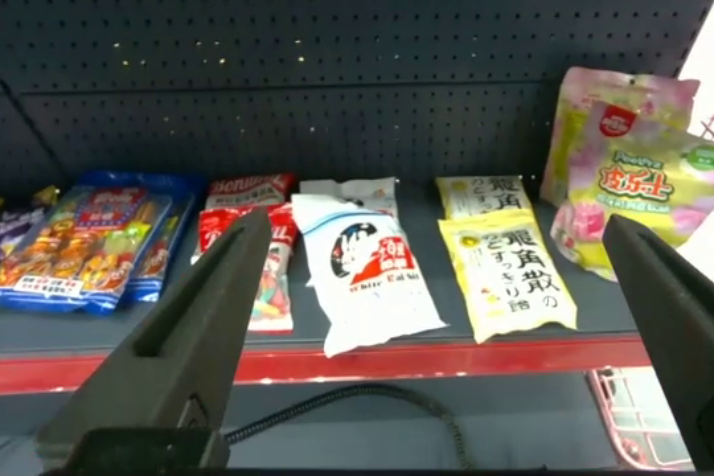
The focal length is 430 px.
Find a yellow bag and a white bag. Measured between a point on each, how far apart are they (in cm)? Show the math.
Yellow bag: pixel (507, 270), depth ~ 50.7 cm
White bag: pixel (369, 265), depth ~ 47.8 cm
Difference across the image ~ 15.8 cm
Depth difference = 50.7 - 47.8 = 2.9 cm
Straight-line distance = sqrt(difference across the image**2 + depth difference**2) = sqrt(15.8**2 + 2.9**2) = 16.1 cm
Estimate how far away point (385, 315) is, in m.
0.45
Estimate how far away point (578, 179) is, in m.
0.51
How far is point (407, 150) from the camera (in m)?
0.61
